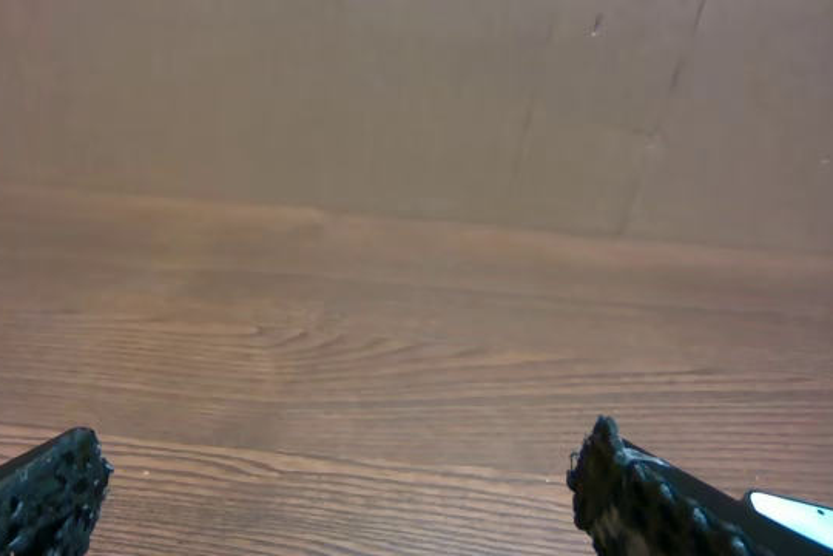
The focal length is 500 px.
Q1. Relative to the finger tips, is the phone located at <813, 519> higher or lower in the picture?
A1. lower

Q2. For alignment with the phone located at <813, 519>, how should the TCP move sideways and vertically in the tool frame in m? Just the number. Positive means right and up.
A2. (+0.258, -0.169)

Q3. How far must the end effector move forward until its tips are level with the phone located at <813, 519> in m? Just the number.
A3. 0.119

